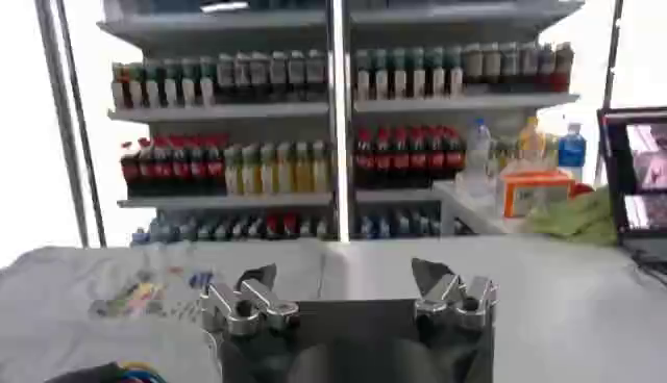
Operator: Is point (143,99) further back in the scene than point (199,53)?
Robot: Nope.
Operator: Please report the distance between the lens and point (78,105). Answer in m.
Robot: 1.26 m.
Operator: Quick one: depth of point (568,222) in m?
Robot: 0.65 m.
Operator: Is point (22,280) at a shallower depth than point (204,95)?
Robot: Yep.
